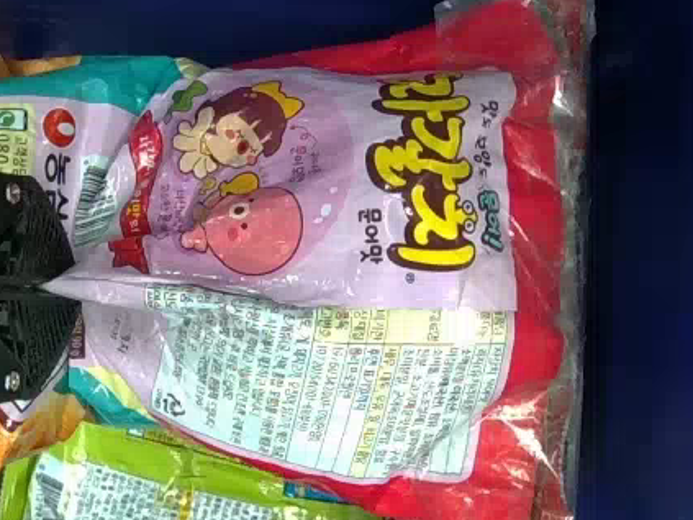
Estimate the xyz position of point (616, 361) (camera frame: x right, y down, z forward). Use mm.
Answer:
(82, 31, 203)

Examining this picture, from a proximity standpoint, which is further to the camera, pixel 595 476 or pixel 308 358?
pixel 595 476

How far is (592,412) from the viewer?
0.210 meters

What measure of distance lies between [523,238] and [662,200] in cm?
6.0

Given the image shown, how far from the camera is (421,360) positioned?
15.2 cm

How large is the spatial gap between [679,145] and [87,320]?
0.556 feet

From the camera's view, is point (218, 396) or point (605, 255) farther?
point (605, 255)

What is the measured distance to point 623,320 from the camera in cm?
20.3

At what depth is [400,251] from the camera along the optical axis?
0.151 m

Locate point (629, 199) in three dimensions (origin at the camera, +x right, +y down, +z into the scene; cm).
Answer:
(8.7, -1.9, 20.7)

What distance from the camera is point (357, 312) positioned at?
0.149 meters

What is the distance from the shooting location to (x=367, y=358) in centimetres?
15.0

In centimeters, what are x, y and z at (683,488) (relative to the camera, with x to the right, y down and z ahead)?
(8.7, 6.0, 17.2)

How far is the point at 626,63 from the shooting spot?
0.213m

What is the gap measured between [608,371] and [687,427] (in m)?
0.033

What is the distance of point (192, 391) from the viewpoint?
0.154 m

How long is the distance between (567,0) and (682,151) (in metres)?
0.053

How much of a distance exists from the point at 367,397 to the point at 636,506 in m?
0.091

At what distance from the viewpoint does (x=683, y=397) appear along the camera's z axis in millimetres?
177

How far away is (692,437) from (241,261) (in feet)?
0.410
